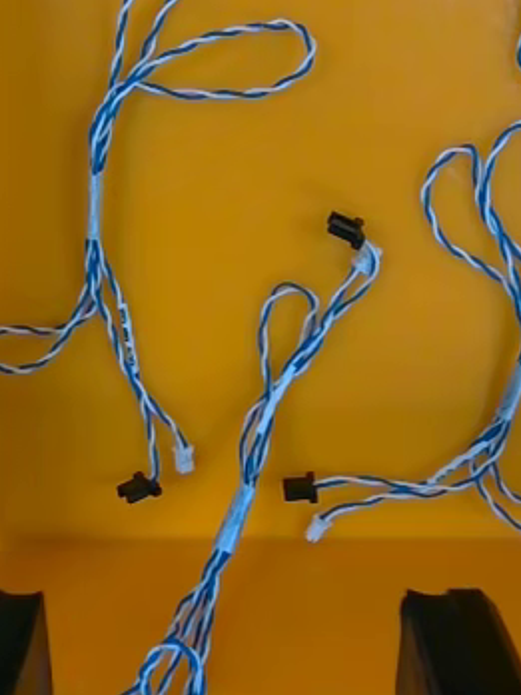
Question: Work out how far the spot at (452, 258) is from the camera's viewpoint. Round it.
Answer: Approx. 24 cm.

Question: Are the camera and the spot at (196, 34) less than 9.2 cm apart? Yes or no?
Answer: No.

Question: So how far away from us is the spot at (424, 356) in this picture? Round it.
Answer: Approx. 25 cm.

Question: Tell me the distance between the camera and the spot at (0, 190). Round it.
Answer: Approx. 22 cm.

Question: Roughly how much farther back than the spot at (518, 248) is the spot at (402, 546)? Round it.
Answer: Approx. 4 cm.

Question: Measure the straight-line distance from the spot at (146, 20) to the spot at (452, 258). Round it.
Answer: Approx. 11 cm.

